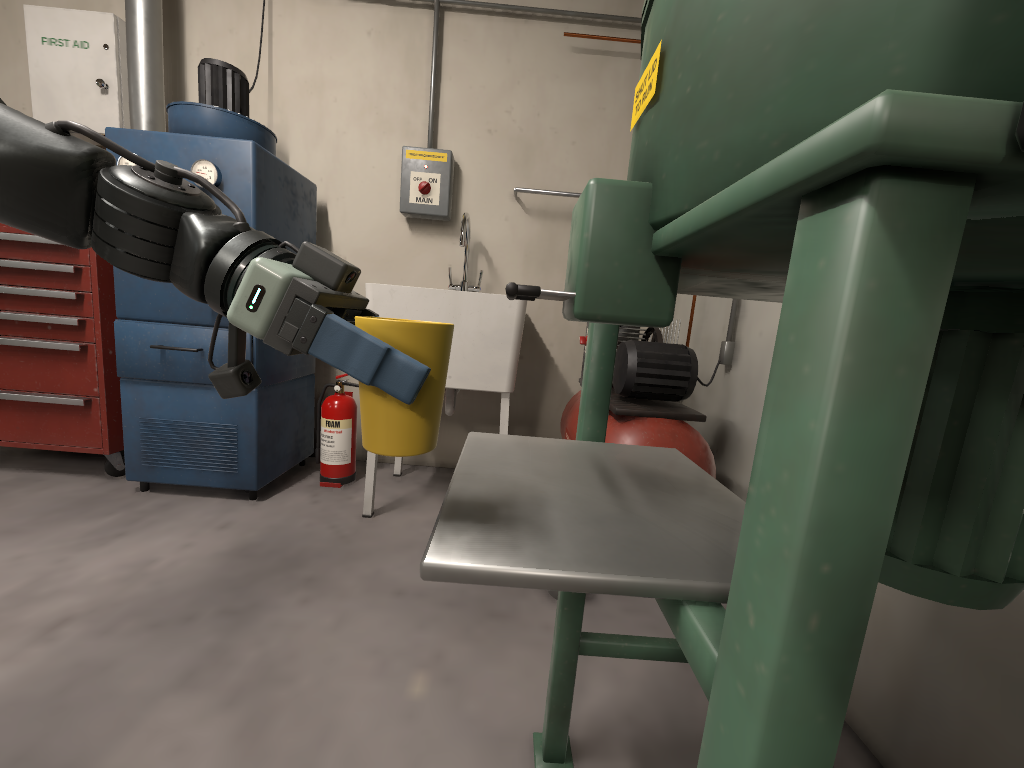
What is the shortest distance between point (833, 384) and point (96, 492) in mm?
2231

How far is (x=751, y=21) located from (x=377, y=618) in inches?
48.72

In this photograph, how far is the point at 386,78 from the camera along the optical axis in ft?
5.954

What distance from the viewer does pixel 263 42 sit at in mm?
1791

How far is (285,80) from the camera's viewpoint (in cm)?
181.4

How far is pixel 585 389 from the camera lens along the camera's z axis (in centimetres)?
62.7

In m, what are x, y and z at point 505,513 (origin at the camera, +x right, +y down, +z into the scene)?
(-0.005, 0.109, 0.341)

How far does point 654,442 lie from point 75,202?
3.602 feet

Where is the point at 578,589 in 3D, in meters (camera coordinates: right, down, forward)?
(0.044, 0.135, 0.268)

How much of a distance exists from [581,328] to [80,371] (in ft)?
6.668

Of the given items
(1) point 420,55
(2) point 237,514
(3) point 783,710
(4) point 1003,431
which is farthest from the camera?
(1) point 420,55

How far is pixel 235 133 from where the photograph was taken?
4.784 ft

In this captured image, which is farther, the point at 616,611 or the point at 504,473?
the point at 616,611

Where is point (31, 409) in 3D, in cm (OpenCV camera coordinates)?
(-184.1, 9.8, 155.9)

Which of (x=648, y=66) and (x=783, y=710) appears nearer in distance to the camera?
(x=783, y=710)

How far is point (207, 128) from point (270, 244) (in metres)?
1.628

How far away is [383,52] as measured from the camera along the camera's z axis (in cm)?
179.9

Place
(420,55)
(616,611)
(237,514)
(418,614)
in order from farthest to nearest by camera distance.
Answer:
(420,55), (237,514), (616,611), (418,614)

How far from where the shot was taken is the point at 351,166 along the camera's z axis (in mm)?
1870

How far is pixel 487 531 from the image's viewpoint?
310 millimetres

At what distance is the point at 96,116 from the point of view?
1.696 m

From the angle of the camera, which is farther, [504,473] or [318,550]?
[318,550]

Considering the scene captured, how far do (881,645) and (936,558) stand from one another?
25.85 inches
